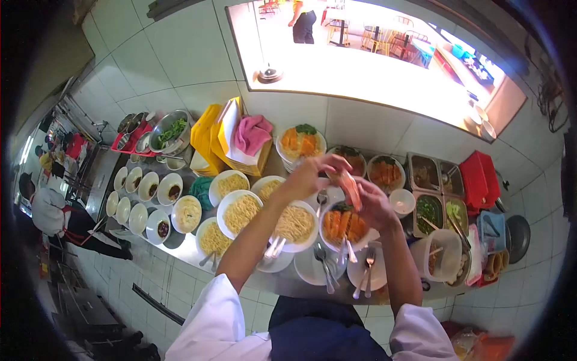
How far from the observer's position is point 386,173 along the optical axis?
668 mm

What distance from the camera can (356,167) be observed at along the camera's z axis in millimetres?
687

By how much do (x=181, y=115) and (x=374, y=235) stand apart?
0.904 m

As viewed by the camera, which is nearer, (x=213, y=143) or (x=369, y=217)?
(x=369, y=217)

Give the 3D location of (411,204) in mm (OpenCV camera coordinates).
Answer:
(416, 101, 545)

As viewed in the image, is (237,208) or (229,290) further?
(237,208)

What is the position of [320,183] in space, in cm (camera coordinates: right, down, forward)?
(5.5, 1.5, 36.9)

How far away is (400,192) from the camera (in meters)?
0.580

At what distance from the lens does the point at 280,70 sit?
0.571 metres

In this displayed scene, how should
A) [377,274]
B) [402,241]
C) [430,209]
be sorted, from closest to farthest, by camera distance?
[402,241] < [377,274] < [430,209]

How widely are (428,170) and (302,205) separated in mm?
581

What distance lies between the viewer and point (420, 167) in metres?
0.688

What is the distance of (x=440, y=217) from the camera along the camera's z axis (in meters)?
0.542

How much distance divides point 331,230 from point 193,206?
22.36 inches

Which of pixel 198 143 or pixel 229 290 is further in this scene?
pixel 198 143

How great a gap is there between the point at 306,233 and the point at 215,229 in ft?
1.091

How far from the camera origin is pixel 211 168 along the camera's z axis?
0.652 meters

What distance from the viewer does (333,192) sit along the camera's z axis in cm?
69.2

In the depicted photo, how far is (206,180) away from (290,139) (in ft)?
1.290

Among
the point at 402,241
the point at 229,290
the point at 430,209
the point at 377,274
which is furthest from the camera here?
the point at 430,209

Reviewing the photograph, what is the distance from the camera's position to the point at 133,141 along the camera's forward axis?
767 millimetres

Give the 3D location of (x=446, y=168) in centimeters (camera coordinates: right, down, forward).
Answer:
(76.0, -3.3, 68.1)

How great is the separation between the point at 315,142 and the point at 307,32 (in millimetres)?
2197
